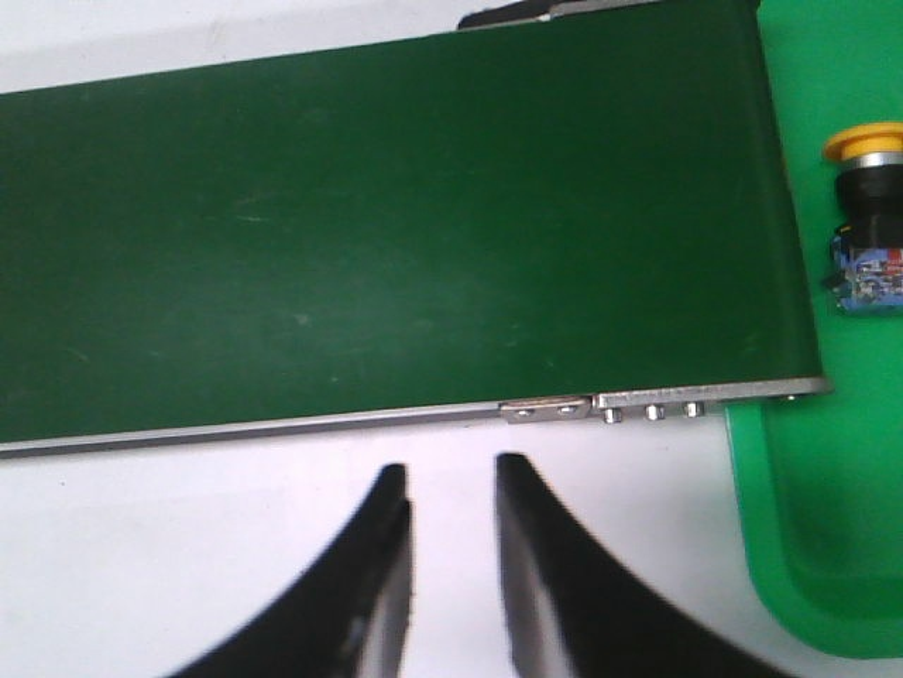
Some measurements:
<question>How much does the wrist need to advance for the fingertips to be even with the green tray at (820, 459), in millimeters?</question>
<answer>159 millimeters</answer>
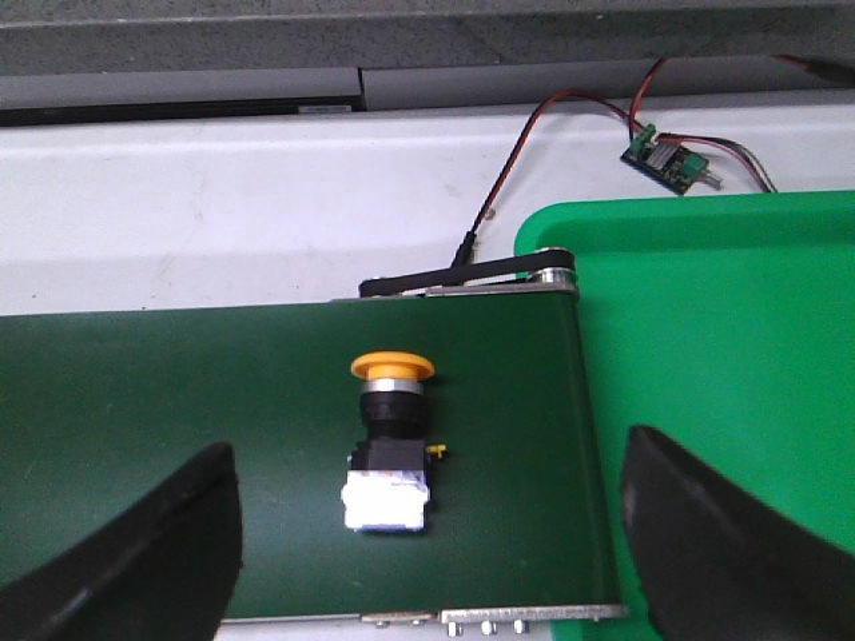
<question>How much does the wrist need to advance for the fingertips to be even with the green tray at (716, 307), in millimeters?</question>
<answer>280 millimeters</answer>
